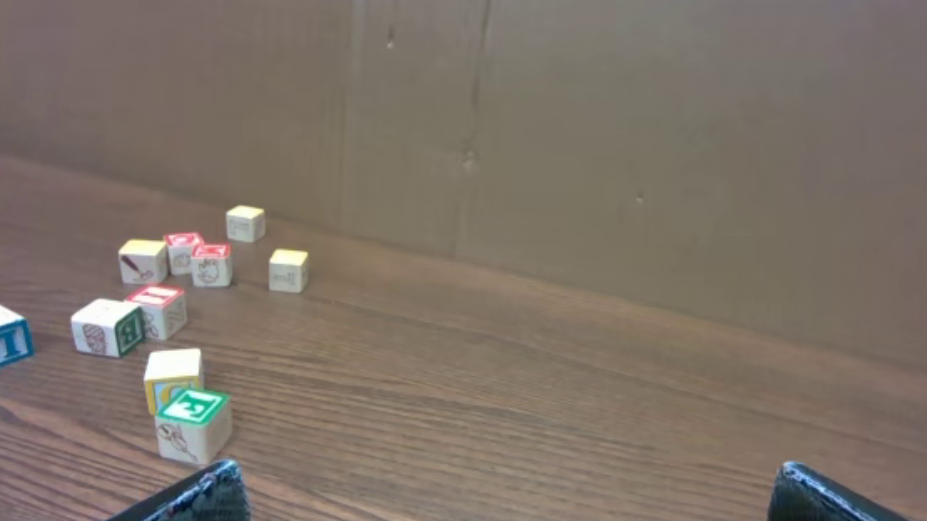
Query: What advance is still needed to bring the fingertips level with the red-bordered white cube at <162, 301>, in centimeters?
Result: 29.4
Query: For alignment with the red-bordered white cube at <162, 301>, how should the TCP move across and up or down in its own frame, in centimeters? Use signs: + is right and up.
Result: (-26.1, -10.3)
